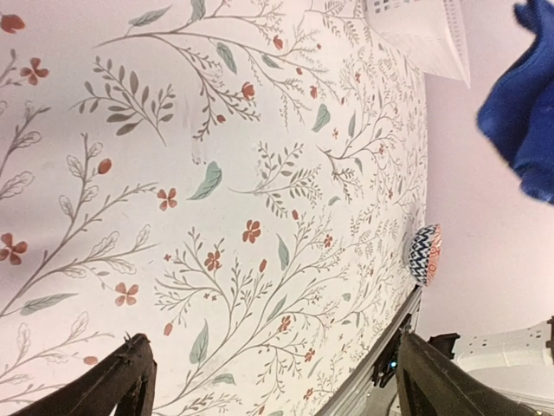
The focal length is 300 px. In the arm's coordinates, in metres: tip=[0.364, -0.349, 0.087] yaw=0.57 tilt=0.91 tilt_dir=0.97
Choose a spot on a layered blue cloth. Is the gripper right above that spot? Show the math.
Layered blue cloth: pixel (503, 117)
Going straight down, the gripper lands at: (157, 287)
Gap right in the picture ≈ 0.125 m
Gap up in the picture ≈ 0.095 m
Picture right, in the arm's axes = (cos(yaw), sin(yaw)) = (cos(0.57), sin(0.57)) = (0.842, 0.540)
Picture up, in the arm's axes = (-sin(yaw), cos(yaw)) = (-0.540, 0.842)
Move = gap right * picture right + gap up * picture up = 0.125 * (0.842, 0.540) + 0.095 * (-0.540, 0.842) = (0.054, 0.147) m
Target = tip + move = (0.364, -0.349) + (0.054, 0.147) = (0.418, -0.202) m
Length of the move = sqrt(0.054^2 + 0.147^2) = 0.157 m
Lined up (within 0.02 m)? 0.157 >= 0.02, so no
